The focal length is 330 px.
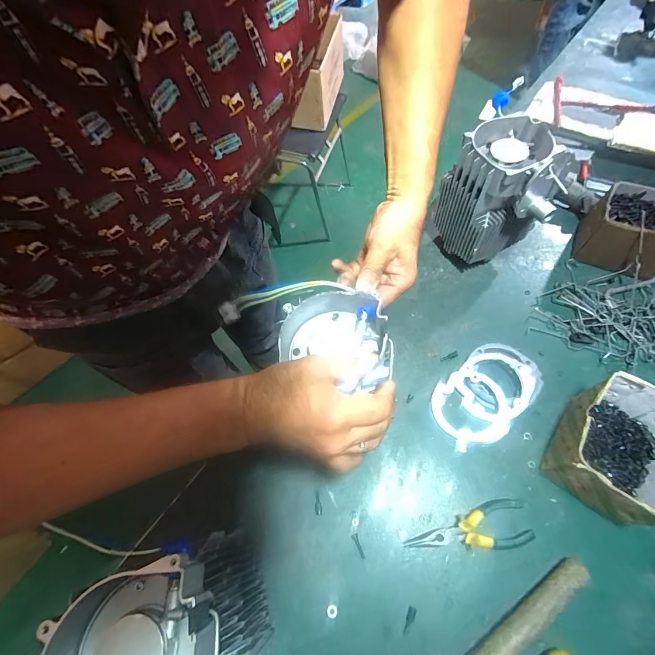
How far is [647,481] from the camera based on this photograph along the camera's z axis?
1.264ft

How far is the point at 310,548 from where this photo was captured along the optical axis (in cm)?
42.1

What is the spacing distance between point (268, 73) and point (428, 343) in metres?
0.43

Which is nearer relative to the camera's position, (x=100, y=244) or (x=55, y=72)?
(x=55, y=72)

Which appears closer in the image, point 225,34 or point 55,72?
point 55,72

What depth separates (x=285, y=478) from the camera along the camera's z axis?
1.528 feet

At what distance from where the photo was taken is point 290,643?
0.37m

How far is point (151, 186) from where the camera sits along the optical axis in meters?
0.20

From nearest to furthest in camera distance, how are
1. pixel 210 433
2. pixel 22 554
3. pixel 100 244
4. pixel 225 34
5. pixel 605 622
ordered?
1. pixel 225 34
2. pixel 100 244
3. pixel 210 433
4. pixel 605 622
5. pixel 22 554

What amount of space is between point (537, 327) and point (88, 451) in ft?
2.02

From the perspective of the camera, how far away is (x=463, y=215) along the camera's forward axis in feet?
1.73

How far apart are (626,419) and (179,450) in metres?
0.56

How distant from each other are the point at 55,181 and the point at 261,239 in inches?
18.69

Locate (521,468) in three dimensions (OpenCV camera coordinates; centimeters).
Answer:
(27.2, 19.7, 43.8)

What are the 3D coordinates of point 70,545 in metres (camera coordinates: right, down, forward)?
(-0.858, 0.738, 1.123)

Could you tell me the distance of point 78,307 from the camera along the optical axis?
1.290 ft

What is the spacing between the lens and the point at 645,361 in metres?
0.49

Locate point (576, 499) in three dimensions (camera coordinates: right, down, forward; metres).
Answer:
(0.333, 0.230, 0.412)

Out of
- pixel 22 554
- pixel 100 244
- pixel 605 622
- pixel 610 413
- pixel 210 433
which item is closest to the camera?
pixel 100 244

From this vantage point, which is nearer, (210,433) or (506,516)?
(210,433)

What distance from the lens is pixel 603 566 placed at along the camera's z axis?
379mm

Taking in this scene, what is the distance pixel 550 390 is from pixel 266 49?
53.7 cm

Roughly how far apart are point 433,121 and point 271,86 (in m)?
0.22
